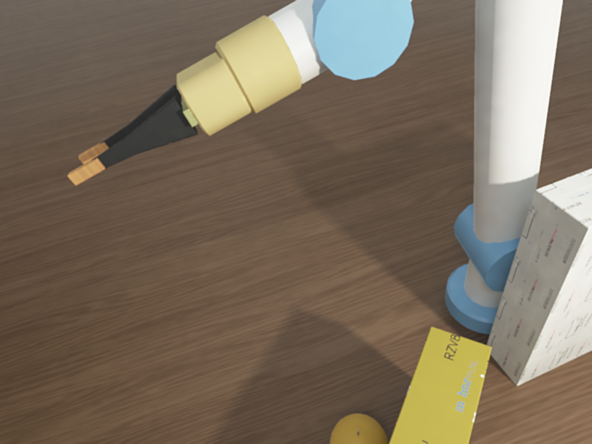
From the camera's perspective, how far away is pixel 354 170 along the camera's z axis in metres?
0.940

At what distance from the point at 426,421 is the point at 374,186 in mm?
570

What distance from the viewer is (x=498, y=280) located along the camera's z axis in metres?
0.541

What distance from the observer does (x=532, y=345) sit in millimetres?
498

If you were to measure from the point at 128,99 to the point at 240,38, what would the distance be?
111.9 cm

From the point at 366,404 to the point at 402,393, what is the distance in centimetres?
4.9

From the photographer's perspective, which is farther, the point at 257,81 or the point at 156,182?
the point at 156,182

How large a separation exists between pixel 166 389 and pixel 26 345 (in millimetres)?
273

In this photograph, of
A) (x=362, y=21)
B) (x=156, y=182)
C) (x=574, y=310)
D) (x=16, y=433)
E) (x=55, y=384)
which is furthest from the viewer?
(x=156, y=182)

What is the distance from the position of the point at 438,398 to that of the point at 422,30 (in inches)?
54.26

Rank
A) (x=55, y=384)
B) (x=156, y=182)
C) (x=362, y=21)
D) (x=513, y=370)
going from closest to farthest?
(x=362, y=21), (x=513, y=370), (x=55, y=384), (x=156, y=182)

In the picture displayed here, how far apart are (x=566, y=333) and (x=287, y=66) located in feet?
1.433

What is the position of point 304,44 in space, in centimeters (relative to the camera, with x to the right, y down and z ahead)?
(0.7, -15.2, 37.1)

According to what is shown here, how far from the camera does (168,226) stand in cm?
87.9

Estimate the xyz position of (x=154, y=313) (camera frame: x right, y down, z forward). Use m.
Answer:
(-0.236, 0.152, 0.720)

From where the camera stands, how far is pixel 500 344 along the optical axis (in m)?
0.561

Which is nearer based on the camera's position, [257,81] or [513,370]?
[257,81]

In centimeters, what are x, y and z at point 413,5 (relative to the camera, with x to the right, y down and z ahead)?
(45.0, -83.0, 166.2)

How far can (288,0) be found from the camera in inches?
75.34

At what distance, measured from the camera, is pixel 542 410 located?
20.99 inches

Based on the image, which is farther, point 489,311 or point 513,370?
point 489,311

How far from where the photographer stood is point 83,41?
6.052 ft

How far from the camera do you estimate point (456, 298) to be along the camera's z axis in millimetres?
626
